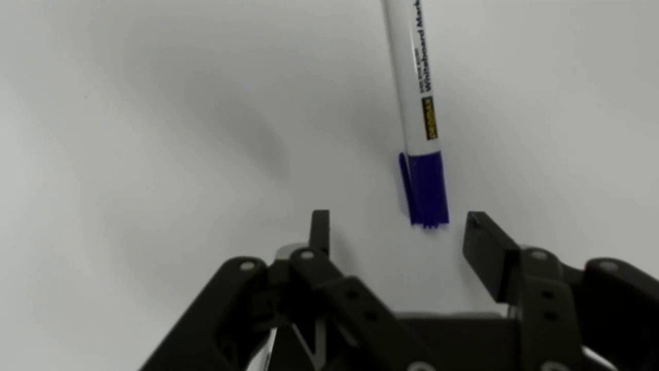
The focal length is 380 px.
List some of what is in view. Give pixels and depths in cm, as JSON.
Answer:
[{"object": "marker", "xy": [416, 82], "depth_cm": 18.3}, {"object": "purple cap", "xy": [430, 191], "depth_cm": 18.9}]

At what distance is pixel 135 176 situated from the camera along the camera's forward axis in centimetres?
20.7

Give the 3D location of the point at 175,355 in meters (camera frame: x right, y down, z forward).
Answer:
(-0.034, 0.036, 0.082)

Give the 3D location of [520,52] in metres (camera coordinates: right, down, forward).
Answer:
(0.089, -0.064, 0.178)

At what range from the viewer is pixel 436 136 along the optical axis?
0.185 meters

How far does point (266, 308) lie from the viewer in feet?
0.375

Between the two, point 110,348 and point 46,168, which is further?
point 110,348

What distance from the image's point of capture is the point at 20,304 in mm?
230

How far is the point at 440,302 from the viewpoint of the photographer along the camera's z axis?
210 mm

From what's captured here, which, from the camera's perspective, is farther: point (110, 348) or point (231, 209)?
point (110, 348)

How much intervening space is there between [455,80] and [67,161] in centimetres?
21.0

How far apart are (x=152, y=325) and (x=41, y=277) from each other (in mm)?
71

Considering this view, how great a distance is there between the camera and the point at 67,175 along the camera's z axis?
0.210 meters

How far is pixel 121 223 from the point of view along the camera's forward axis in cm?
21.3

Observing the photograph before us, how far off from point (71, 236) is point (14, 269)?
45mm

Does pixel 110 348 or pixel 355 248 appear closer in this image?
pixel 355 248

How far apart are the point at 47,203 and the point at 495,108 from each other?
247mm

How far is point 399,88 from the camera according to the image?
0.609 feet
